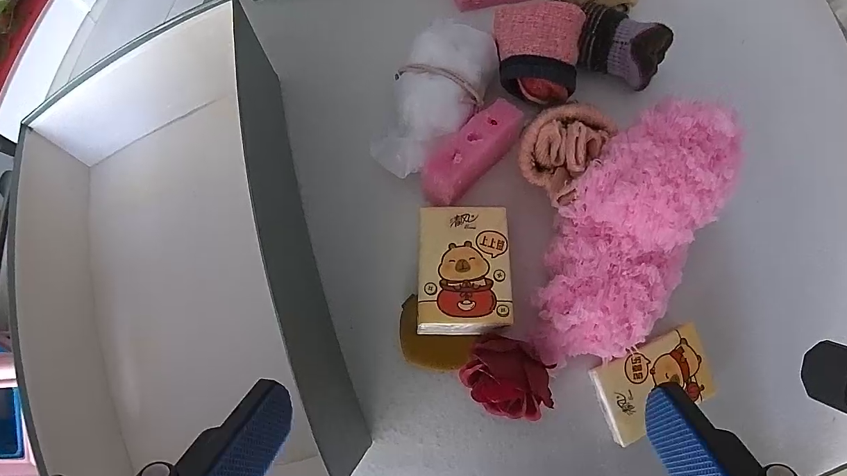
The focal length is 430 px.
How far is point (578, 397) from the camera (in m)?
0.27
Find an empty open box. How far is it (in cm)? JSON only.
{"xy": [137, 273], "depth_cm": 26.7}
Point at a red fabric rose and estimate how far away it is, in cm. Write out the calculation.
Location: (509, 377)
Endpoints: (472, 345), (541, 414)
Apparent size = sqrt((541 - 472)**2 + (414 - 345)**2) = 98 px
Actual size ~ 5.8 cm
Depth = focal length * actual size / apparent size = 430 * 5.8 / 98 = 25.4 cm
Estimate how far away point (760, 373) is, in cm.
28.7
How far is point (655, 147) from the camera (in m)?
0.20
